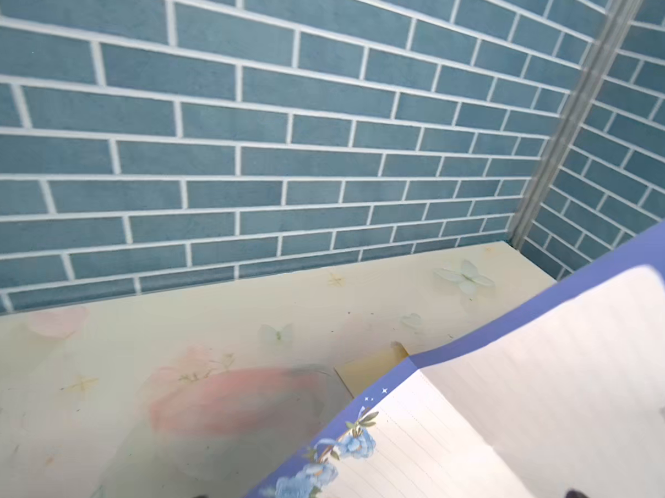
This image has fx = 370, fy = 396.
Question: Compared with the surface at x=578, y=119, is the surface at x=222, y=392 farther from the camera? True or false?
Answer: False.

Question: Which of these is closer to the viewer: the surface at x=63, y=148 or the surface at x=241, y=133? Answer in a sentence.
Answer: Pretty sure it's the surface at x=63, y=148.

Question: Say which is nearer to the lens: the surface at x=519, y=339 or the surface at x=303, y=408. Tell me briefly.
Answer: the surface at x=519, y=339

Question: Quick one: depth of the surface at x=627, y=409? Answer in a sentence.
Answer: Its depth is about 14.5 cm.

